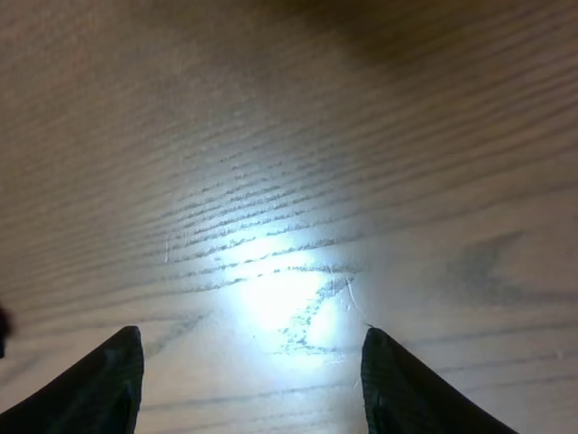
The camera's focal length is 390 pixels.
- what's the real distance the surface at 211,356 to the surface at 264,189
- 105 millimeters.
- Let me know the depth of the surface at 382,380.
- 84 millimeters.
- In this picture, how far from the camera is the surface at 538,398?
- 224 millimeters.
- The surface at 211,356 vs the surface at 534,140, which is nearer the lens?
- The surface at 534,140.
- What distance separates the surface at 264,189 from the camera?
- 184 millimeters.
